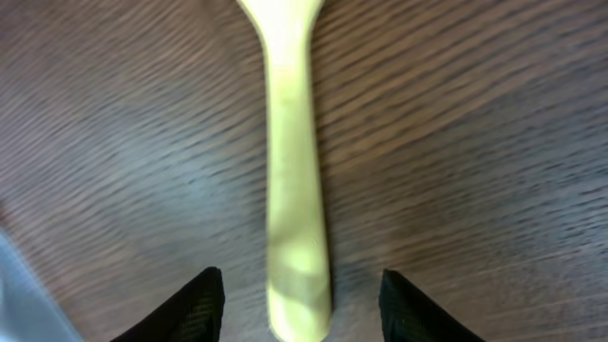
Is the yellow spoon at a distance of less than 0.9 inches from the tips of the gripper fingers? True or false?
True
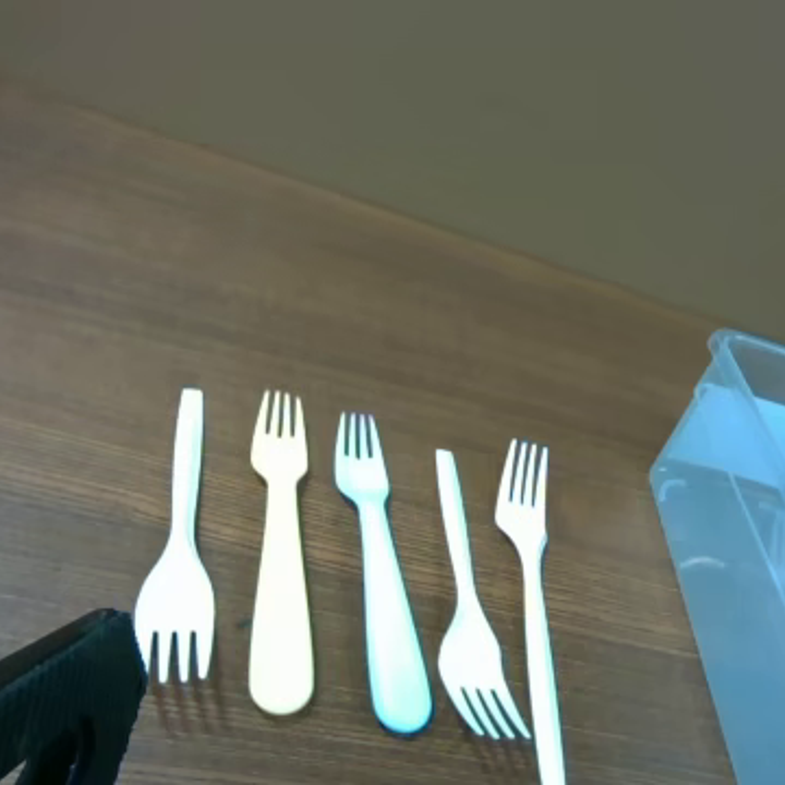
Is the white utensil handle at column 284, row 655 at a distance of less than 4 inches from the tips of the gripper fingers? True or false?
False
